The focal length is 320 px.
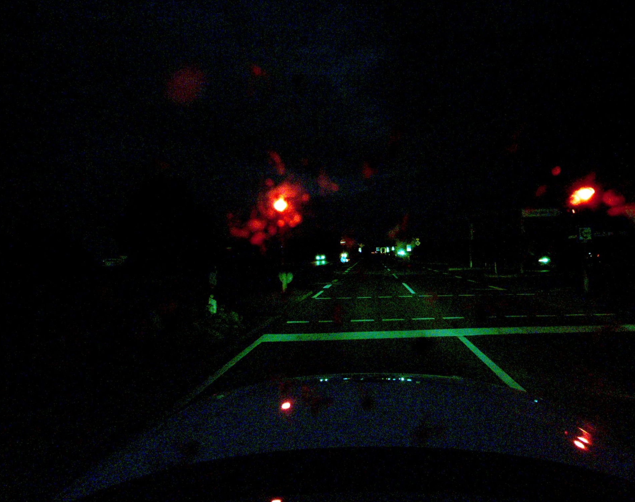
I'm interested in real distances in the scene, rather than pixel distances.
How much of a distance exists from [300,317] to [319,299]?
304cm

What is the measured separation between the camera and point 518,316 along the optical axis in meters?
6.77

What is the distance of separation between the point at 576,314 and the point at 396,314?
413 centimetres

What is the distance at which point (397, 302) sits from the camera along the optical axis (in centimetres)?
945

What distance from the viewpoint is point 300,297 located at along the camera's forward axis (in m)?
11.0

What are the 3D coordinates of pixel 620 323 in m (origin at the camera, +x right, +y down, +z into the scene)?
(5.99, 1.44, 5.65)

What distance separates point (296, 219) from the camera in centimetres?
1226

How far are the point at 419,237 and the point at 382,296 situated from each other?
3668 centimetres

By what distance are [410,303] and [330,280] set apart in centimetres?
927

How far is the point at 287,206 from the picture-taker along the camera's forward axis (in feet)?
41.1

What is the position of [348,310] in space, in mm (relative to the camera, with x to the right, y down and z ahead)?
(841, 1550, 8539)

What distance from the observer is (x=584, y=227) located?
997 centimetres

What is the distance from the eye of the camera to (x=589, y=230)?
9.93 m

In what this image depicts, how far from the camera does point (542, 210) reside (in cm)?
1706

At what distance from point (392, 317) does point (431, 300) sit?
2903 millimetres

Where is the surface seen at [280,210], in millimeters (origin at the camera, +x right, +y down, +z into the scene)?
(-1296, -1437, 12011)

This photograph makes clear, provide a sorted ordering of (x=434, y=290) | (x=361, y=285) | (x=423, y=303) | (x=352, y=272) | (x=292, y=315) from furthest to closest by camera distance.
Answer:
(x=352, y=272), (x=361, y=285), (x=434, y=290), (x=423, y=303), (x=292, y=315)

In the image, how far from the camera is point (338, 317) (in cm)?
757

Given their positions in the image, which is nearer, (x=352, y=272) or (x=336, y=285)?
(x=336, y=285)

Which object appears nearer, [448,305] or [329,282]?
[448,305]

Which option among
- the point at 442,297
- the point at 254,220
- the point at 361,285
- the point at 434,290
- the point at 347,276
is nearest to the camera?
the point at 442,297

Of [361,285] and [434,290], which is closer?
[434,290]

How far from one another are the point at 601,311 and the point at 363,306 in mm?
5938
